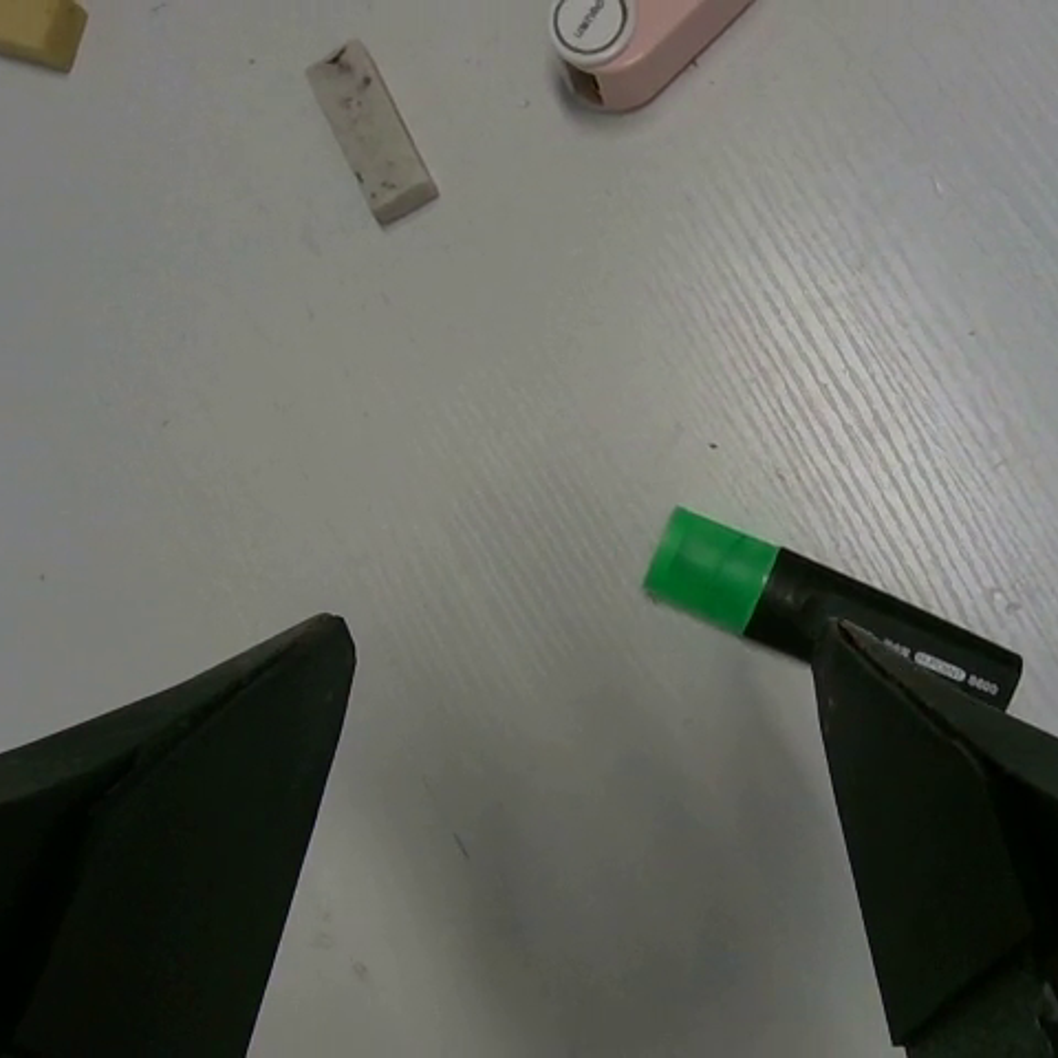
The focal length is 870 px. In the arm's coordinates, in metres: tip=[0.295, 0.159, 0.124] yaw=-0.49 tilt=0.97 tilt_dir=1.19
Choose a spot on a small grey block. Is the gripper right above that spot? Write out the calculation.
Small grey block: pixel (344, 82)
Where the gripper would land: (654, 624)
Error right in the picture ≈ -0.099 m
Error up in the picture ≈ 0.171 m
Picture right, in the arm's axes = (cos(yaw), sin(yaw)) = (cos(-0.49), sin(-0.49)) = (0.882, -0.471)
Picture up, in the arm's axes = (-sin(yaw), cos(yaw)) = (0.471, 0.882)
Move = error right × picture right + error up × picture up = -0.099 × (0.882, -0.471) + 0.171 × (0.471, 0.882) = (-0.007, 0.197) m
Target = tip + move = (0.295, 0.159) + (-0.007, 0.197) = (0.288, 0.356) m
Length of the move = √((-0.007)² + 0.197²) = 0.197 m
Lined up (within 0.02 m)? 0.197 ≥ 0.02, so no
